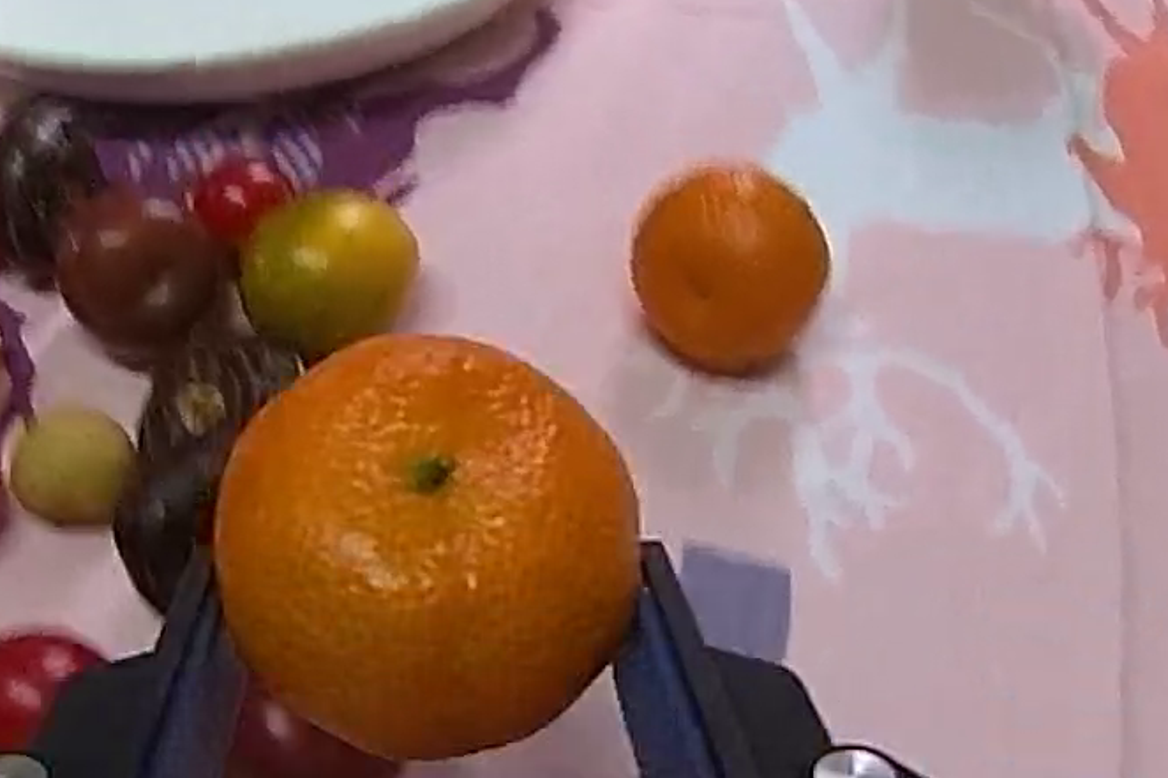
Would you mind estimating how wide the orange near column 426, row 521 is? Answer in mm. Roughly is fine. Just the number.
42
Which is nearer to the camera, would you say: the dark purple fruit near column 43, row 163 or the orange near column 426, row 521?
orange
